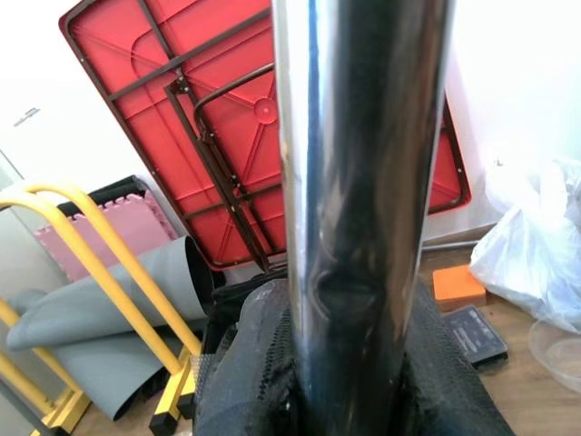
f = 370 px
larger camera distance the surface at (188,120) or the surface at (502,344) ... surface at (188,120)
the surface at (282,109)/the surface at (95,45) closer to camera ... surface at (282,109)
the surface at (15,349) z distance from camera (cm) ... 110
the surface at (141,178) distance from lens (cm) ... 127
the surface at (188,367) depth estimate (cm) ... 116
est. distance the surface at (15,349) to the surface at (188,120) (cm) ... 85
